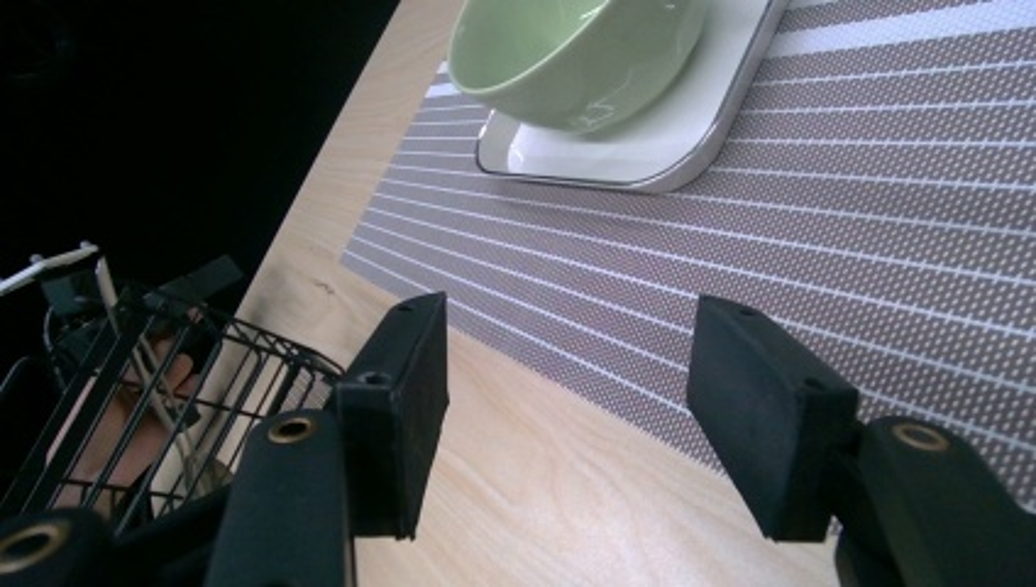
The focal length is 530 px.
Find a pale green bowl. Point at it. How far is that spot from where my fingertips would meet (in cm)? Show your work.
Where the fingertips would meet: at (559, 324), depth ≈ 11.2 cm
Pale green bowl: at (565, 64), depth ≈ 19.0 cm
Forward = object depth − fingertip depth = 19.0 − 11.2 = 7.8 cm
Right of the fingertips ≈ 0.9 cm
Down from the fingertips ≈ -8.8 cm
Distance = √(forward² + right² + down²) = √(7.8² + 0.9² + (-8.8)²) = 11.8 cm
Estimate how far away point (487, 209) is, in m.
0.304
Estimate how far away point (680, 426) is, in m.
0.175
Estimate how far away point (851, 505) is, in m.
0.068
